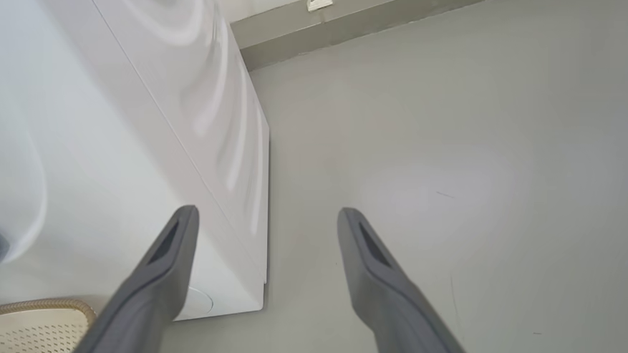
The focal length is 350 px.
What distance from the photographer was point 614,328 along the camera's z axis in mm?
377

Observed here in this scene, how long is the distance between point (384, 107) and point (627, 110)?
345 mm

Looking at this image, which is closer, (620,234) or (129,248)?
(129,248)

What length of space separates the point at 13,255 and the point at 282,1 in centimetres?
89.6

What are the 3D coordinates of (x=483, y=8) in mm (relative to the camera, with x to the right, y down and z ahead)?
(391, -390, 869)

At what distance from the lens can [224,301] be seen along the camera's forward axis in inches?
16.77

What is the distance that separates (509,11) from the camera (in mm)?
832

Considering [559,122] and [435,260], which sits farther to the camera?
[559,122]

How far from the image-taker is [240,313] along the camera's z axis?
1.486 ft

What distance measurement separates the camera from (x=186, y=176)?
0.315m

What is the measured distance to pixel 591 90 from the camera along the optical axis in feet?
1.974

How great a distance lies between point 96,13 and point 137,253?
0.771 feet

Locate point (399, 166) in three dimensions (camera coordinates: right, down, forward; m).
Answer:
(0.134, -0.017, 0.593)

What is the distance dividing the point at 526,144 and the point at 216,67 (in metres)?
0.457

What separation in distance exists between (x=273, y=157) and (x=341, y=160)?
0.438 ft

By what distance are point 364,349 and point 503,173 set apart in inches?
12.12

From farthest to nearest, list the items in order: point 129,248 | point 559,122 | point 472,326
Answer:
point 559,122 → point 472,326 → point 129,248

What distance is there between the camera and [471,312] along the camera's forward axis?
1.369 feet

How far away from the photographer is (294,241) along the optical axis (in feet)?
1.765

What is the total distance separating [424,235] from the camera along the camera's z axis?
0.496 m

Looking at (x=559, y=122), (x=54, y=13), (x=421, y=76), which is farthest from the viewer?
(x=421, y=76)

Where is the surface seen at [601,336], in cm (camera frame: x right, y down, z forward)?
(26.9, 15.0, 37.5)

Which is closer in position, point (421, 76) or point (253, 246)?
point (253, 246)
